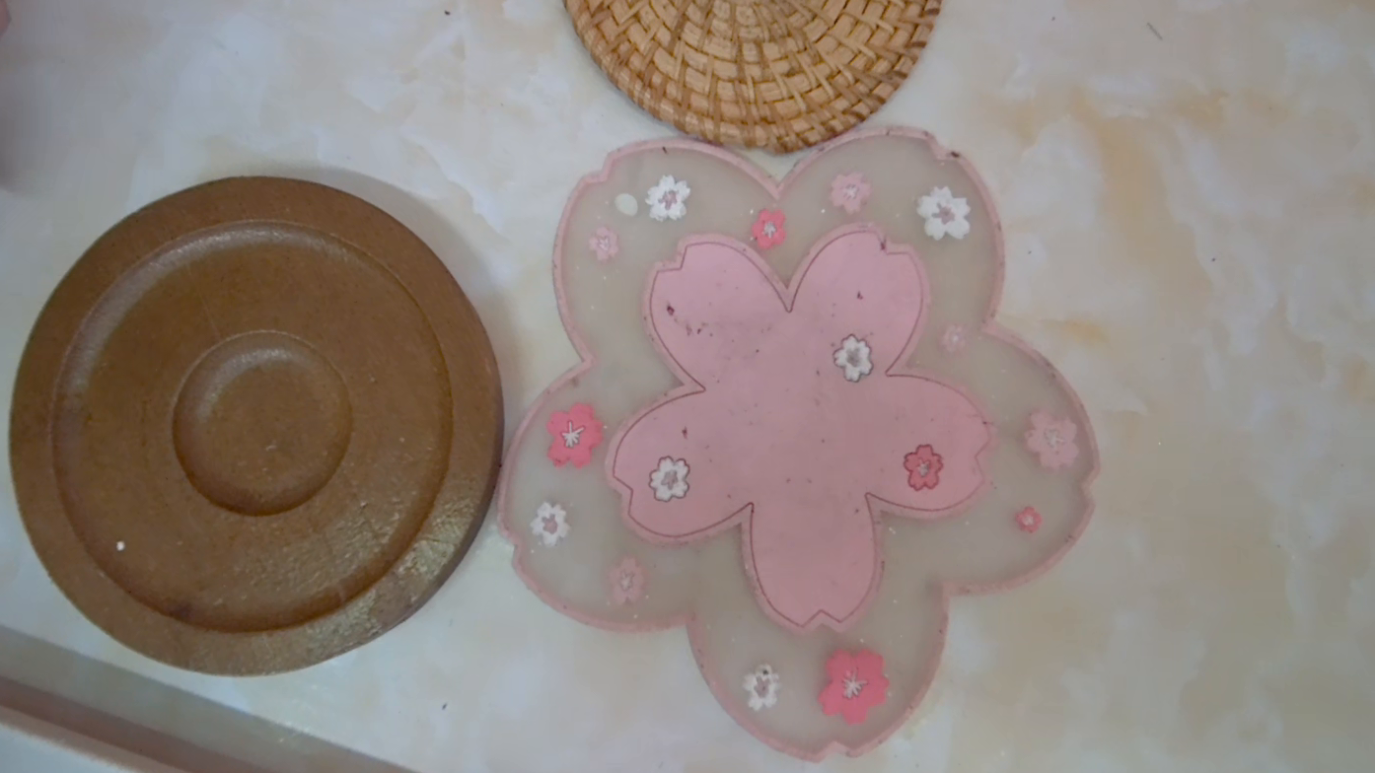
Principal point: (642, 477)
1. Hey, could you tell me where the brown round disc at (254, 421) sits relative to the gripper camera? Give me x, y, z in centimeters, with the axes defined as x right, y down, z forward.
(-9.7, -0.9, 16.0)
